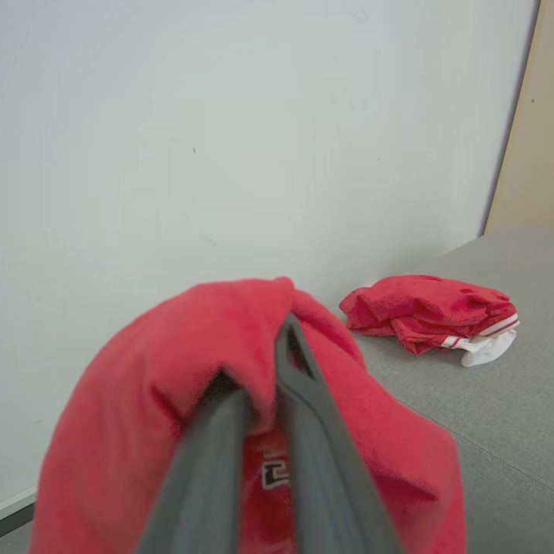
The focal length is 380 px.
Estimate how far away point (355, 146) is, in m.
0.893
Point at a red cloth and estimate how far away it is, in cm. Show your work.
Location: (429, 310)
Endpoints: (428, 275), (428, 349)
Size in the image = 349 - 275 = 74 px
True size ≈ 10.4 cm
Depth = focal length × true size / size in the image = 380 × 10.4 / 74 = 53.4 cm
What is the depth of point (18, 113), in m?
0.459
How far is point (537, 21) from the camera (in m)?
1.234
